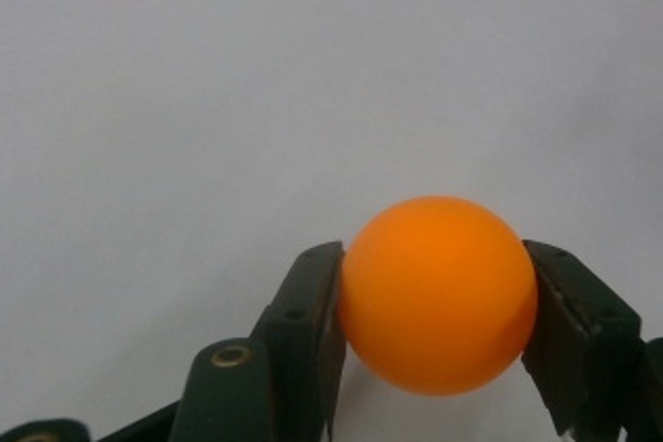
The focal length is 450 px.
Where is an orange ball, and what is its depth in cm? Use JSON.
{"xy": [438, 292], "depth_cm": 6.6}
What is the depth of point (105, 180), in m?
0.150
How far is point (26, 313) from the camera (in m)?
0.125
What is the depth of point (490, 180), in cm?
18.4
